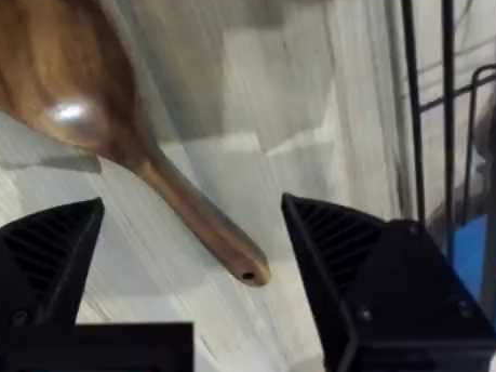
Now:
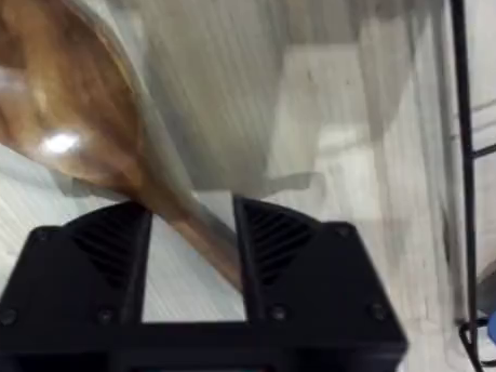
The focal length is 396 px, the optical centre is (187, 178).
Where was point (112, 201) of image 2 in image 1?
[111, 169]
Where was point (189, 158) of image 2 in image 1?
[180, 124]
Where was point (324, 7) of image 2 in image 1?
out of view
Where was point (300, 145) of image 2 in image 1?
[278, 108]
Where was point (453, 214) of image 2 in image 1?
[405, 166]
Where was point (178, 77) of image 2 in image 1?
[171, 48]
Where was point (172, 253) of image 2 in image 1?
[164, 216]
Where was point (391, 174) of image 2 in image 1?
[354, 132]
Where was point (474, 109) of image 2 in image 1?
[420, 72]
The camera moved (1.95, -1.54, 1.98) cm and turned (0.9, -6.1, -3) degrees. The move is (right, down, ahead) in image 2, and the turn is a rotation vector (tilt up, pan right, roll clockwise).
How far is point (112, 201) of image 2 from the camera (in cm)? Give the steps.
In image 1: (111, 169)
Lens distortion: small
With the camera's turn undone = (111, 169) rotated by (-0.9, 6.1, 3) degrees = (154, 172)
Parallax in x = 154 - 112 = 42 px
Pixels from centre = 154 - 187 = -33 px
Depth = (focal length * move right - pixels from centre * move ahead) / parallax = (396 * 1.95 - (-33) * 1.98) / 42 = (772.2 - (-65.34)) / 42 = 837.54 / 42 = 19.9 cm
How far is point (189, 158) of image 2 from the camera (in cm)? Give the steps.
In image 1: (180, 124)
Lens distortion: small
With the camera's turn undone = (180, 124) rotated by (-0.9, 6.1, 3) degrees = (225, 131)
Parallax in x = 225 - 189 = 36 px
Pixels from centre = 225 - 187 = 38 px
Depth = (focal length * move right - pixels from centre * move ahead) / parallax = (396 * 1.95 - 38 * 1.98) / 36 = (772.2 - 75.24) / 36 = 696.96 / 36 = 19.4 cm
